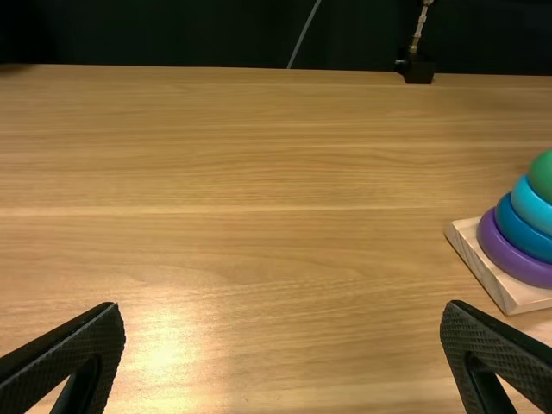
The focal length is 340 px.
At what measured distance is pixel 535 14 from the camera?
0.558m

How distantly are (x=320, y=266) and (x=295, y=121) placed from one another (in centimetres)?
23.6

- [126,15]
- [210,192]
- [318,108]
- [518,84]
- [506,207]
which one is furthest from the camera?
[518,84]

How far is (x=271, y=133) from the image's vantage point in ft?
1.366

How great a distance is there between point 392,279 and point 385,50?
46.2 cm

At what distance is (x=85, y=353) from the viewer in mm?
66

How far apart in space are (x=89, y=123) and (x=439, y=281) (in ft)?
1.383

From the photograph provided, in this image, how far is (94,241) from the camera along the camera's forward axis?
0.275m

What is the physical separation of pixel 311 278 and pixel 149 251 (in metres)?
0.131

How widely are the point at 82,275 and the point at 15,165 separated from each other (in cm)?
18.4

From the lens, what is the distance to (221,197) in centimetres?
32.3

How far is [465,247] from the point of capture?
10.68 inches

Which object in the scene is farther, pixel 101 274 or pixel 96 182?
pixel 96 182

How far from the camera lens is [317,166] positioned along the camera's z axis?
1.209ft

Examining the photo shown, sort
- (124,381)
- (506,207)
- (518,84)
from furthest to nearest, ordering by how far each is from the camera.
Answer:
(518,84) > (506,207) > (124,381)

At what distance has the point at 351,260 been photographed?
0.896 ft

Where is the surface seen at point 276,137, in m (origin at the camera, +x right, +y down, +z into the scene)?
(-0.003, -0.082, 0.410)

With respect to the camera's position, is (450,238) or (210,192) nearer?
(450,238)

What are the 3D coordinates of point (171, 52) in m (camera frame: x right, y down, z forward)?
(-0.177, -0.251, 0.550)

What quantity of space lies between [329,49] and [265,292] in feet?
1.536

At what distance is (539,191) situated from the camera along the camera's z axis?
8.46 inches

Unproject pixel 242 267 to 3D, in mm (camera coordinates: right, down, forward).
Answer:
(-28, 48, 262)

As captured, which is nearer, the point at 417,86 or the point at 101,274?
the point at 101,274
